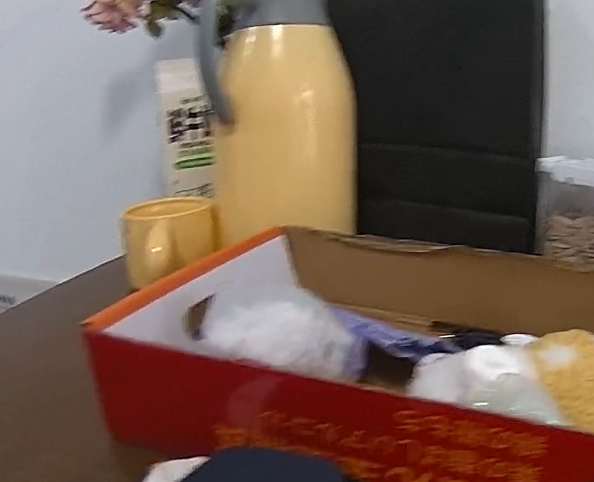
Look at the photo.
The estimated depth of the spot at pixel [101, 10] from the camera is 24 in.
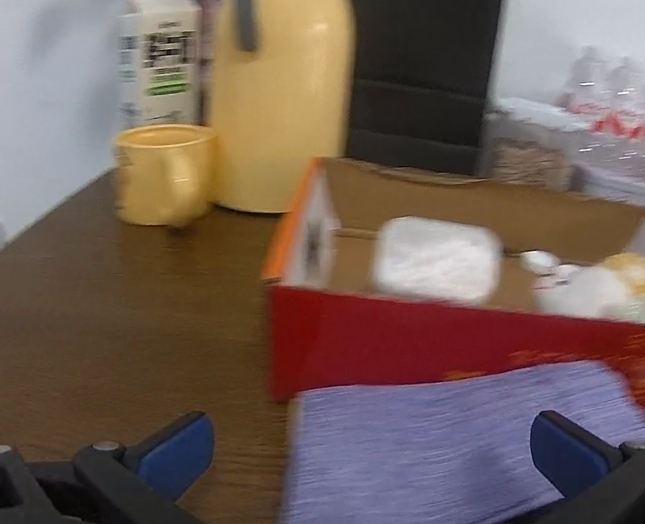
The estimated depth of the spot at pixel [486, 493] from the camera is 6 in.
